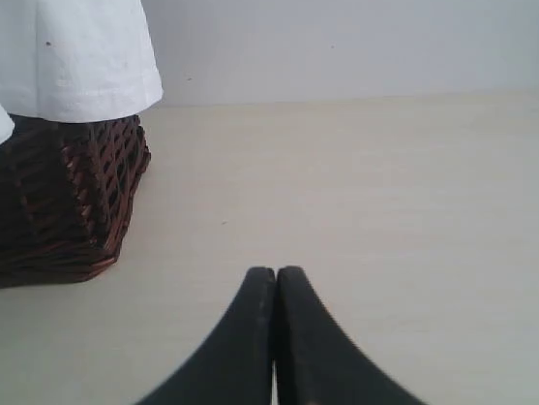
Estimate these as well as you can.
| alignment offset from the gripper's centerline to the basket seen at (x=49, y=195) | Left: 16.5 cm, then down: 7.2 cm. |
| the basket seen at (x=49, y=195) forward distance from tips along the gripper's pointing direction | 23.1 cm. |
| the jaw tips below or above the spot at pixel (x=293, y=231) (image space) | Below. |
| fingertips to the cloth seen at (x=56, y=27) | 25.3 cm. |
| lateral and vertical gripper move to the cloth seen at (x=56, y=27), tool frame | Left: 13.2 cm, then up: 5.0 cm. |
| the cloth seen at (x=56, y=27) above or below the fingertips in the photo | Above. |
